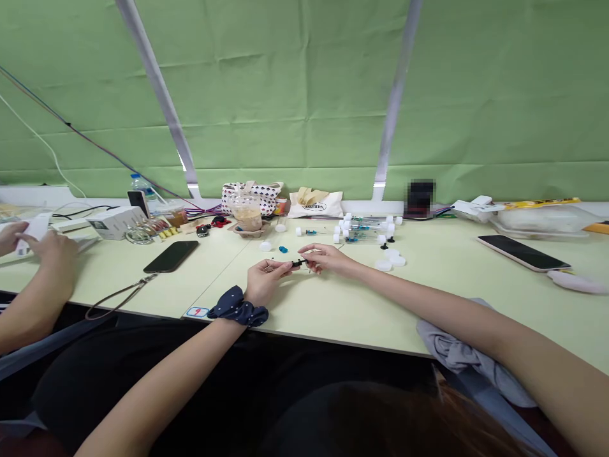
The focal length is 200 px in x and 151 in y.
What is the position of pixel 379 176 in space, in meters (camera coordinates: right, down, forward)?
(0.260, -0.238, 0.721)

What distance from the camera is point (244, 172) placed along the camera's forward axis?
776 millimetres

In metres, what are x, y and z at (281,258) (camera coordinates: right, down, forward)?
(-0.062, 0.108, 0.540)

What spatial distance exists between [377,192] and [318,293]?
0.539 metres

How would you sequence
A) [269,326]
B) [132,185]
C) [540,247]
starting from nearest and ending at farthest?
[269,326] < [540,247] < [132,185]

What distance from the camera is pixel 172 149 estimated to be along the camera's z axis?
0.763 m

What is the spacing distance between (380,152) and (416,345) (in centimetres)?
67.4

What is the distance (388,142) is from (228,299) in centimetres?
73.9

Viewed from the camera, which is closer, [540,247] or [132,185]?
[540,247]

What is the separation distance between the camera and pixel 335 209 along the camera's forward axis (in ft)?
2.424

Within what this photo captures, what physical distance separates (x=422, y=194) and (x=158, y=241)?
901 mm

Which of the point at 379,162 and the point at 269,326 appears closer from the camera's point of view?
the point at 269,326

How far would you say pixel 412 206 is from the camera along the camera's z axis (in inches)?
27.86

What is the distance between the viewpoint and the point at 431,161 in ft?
2.142

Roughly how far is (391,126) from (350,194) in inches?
11.52

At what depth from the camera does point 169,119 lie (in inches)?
29.13

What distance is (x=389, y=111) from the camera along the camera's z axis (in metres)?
0.609

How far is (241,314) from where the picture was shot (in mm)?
303

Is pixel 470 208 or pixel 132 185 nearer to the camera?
pixel 470 208

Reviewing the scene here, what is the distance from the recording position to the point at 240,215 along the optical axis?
1.926ft

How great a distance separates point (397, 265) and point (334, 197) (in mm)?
389

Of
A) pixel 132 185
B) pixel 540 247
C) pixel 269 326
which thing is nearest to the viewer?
pixel 269 326

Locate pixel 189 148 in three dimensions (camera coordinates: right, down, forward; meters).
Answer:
(-0.447, -0.410, 0.773)
